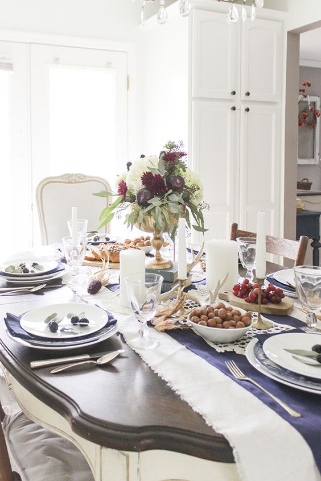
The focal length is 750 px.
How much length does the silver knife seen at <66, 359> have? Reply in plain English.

Taking its longest dimension, the silver knife seen at <66, 359> measures about 0.22 metres.

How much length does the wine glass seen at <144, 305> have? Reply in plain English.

Taking its longest dimension, the wine glass seen at <144, 305> measures about 0.18 metres.

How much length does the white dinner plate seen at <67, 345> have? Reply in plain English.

Taking its longest dimension, the white dinner plate seen at <67, 345> measures about 0.25 metres.

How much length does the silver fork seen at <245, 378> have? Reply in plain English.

Taking its longest dimension, the silver fork seen at <245, 378> measures about 0.20 metres.

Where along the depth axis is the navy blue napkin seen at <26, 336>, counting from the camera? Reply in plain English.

The navy blue napkin seen at <26, 336> is at a depth of 1.81 metres.

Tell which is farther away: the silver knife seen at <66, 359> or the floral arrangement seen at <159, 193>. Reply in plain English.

Of the silver knife seen at <66, 359> and the floral arrangement seen at <159, 193>, the camera is farther from the floral arrangement.

